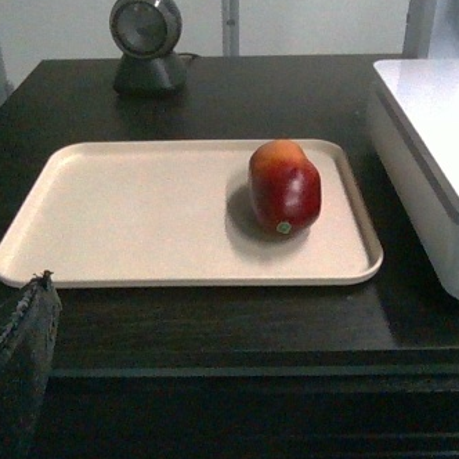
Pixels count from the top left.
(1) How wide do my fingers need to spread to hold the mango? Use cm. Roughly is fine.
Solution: 6
